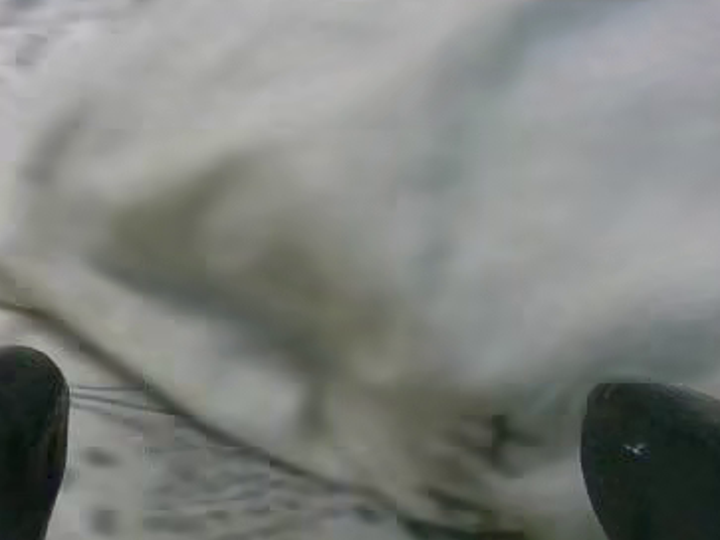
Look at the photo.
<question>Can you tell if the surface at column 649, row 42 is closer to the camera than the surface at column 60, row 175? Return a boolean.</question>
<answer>True</answer>
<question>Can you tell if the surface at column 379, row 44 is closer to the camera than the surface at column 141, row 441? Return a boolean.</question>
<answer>True</answer>
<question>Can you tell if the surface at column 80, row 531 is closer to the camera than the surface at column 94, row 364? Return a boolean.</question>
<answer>True</answer>
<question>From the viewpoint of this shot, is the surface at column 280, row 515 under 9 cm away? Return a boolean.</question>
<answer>False</answer>
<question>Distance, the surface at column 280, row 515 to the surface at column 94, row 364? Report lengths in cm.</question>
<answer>7.5</answer>
